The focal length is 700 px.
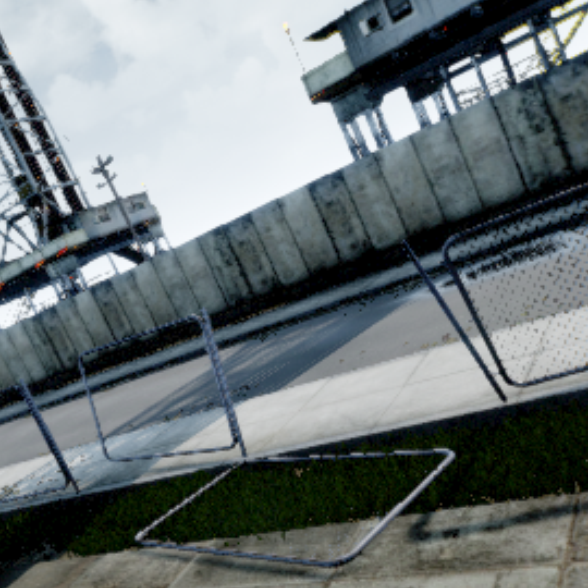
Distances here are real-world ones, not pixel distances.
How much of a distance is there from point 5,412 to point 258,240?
15.1 m

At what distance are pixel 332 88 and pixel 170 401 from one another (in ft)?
44.5

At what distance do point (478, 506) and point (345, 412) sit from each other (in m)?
4.06

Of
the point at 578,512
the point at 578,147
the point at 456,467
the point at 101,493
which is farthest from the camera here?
the point at 578,147

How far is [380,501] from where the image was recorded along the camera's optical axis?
6.93 metres

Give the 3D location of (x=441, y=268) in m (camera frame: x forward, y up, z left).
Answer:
(18.75, 0.59, -3.78)

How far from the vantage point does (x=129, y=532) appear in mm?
8773

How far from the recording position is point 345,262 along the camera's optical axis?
2322 centimetres

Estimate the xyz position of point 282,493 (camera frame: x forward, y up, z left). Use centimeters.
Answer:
(802, -235, 16)

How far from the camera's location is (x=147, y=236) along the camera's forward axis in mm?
47997

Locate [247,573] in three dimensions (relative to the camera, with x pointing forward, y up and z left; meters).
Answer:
(6.40, -2.66, 0.46)

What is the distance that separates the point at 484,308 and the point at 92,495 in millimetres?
7797

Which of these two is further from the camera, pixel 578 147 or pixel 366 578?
pixel 578 147

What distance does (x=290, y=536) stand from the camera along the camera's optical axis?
6796 millimetres

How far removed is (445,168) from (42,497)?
14.5m

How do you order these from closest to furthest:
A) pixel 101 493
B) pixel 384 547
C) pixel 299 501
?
pixel 384 547, pixel 299 501, pixel 101 493

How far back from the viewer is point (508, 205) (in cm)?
2053

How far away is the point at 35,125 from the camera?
47984mm

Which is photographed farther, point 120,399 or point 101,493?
point 120,399

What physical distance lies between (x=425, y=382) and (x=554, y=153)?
480 inches

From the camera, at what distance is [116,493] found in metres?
11.1

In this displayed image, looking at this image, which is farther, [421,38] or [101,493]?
[421,38]

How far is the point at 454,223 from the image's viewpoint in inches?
840
